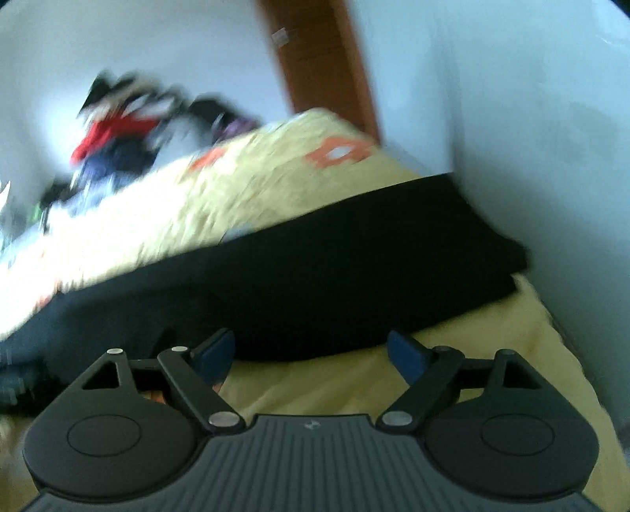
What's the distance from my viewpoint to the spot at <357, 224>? around 223 mm
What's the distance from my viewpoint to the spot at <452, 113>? around 621 mm
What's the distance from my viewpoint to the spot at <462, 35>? around 406 mm
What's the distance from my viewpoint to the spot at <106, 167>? around 1468 mm
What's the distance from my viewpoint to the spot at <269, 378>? around 159 mm
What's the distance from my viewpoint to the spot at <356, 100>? around 2144 mm
